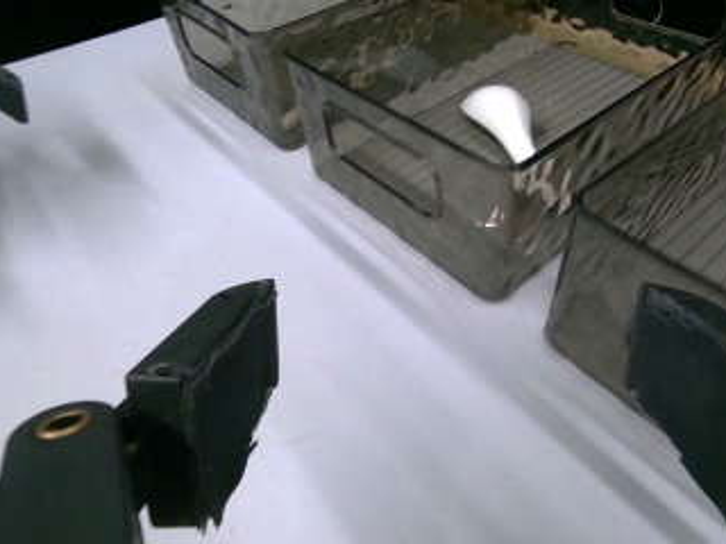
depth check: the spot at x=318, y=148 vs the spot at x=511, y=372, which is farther the spot at x=318, y=148
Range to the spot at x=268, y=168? ~320 millimeters
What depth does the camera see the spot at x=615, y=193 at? ~174 millimeters
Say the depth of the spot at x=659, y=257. ~135 millimeters
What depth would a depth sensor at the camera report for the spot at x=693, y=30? ~316 millimeters
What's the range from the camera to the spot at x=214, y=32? ~313 millimeters
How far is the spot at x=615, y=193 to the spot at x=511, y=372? ~81 millimeters
